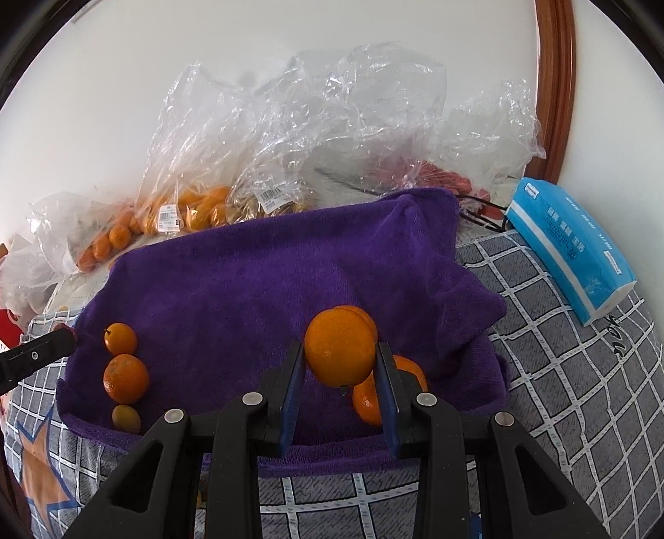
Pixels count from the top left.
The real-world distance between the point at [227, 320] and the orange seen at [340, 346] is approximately 0.13 meters.
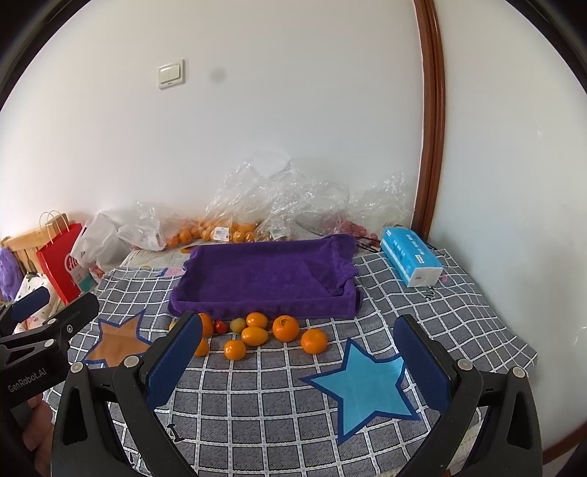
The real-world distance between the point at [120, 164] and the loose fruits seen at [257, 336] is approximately 0.72 meters.
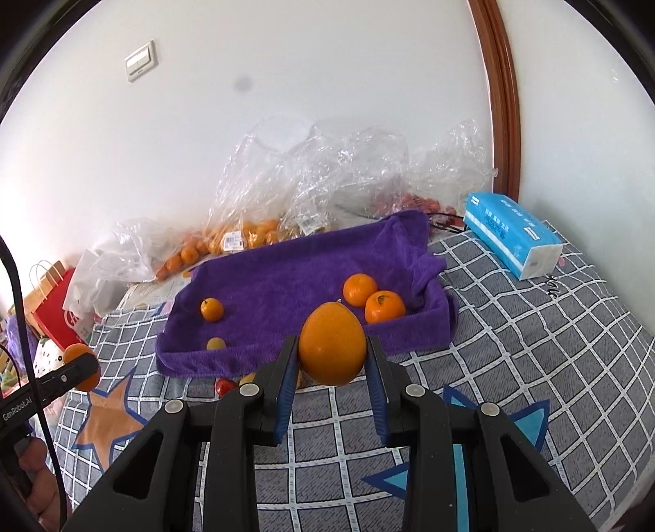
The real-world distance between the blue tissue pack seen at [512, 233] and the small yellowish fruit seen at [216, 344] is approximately 0.38 meters.
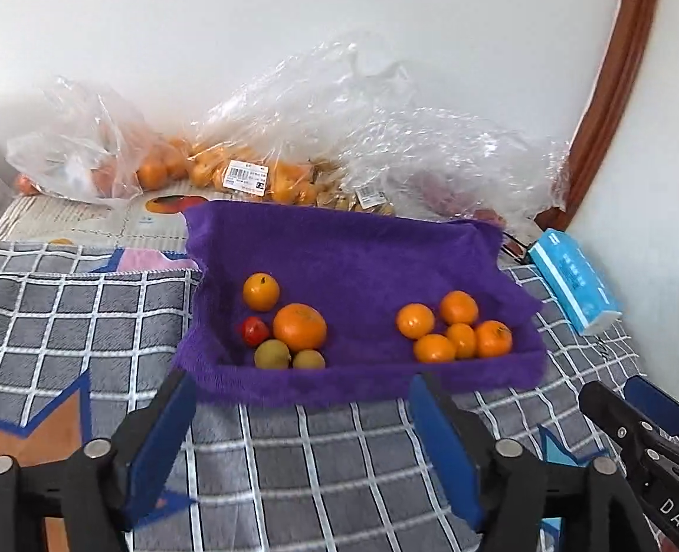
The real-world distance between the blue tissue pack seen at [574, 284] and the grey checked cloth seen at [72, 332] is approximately 0.57 meters.
